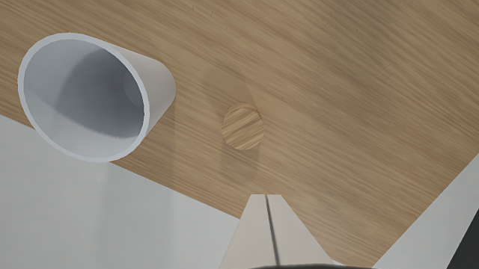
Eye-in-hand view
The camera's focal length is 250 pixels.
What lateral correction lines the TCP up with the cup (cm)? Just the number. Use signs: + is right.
-12.8
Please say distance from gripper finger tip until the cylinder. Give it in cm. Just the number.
10.7
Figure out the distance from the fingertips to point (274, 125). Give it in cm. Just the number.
13.6
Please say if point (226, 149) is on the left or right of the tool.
left
